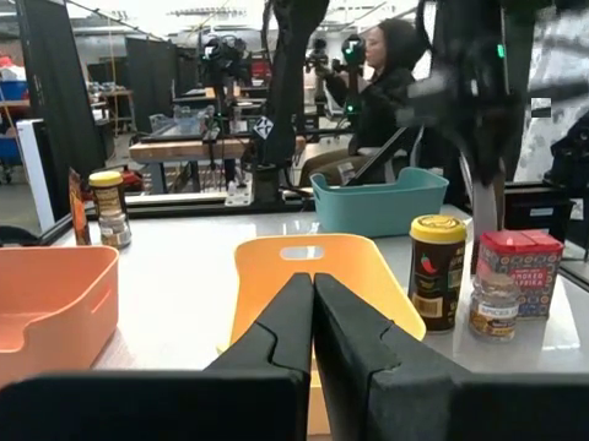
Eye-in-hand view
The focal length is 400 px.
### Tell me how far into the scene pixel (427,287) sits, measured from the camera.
15.1 in

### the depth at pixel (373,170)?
29.7 in

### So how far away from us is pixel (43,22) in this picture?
100.1 in

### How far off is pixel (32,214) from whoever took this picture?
131.6 in

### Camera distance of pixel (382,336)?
2.7 in

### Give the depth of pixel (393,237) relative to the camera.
24.9 in

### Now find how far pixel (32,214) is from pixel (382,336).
157.3 in

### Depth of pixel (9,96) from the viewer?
145.8 in

